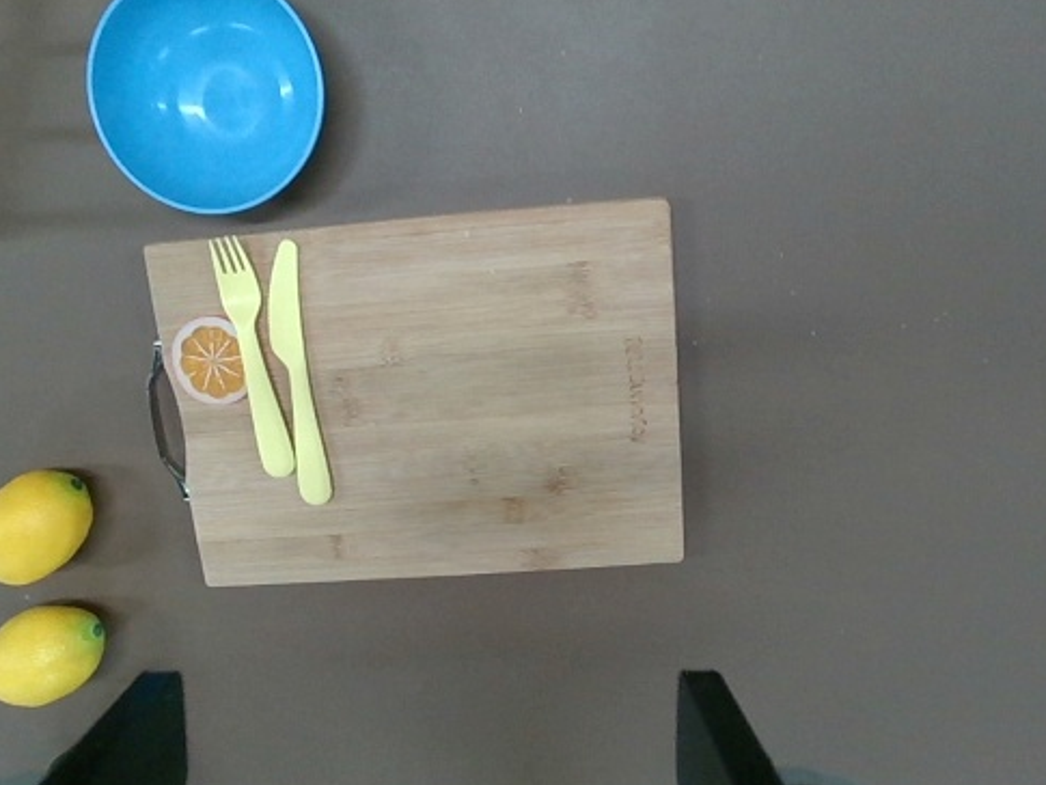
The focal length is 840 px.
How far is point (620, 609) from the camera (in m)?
0.579
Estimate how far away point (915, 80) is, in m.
0.491
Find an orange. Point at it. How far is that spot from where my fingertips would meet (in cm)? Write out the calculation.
Where the fingertips would meet: pixel (433, 689), depth ≈ 16.4 cm
Orange: pixel (208, 365), depth ≈ 54.2 cm
Forward = object depth - fingertip depth = 54.2 - 16.4 = 37.8 cm
Right of the fingertips ≈ -17.0 cm
Down from the fingertips ≈ -6.7 cm
Total distance = sqrt(forward^2 + right^2 + down^2) = sqrt(37.8^2 + (-17.0)^2 + (-6.7)^2) = 42.0 cm
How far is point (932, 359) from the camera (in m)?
0.526
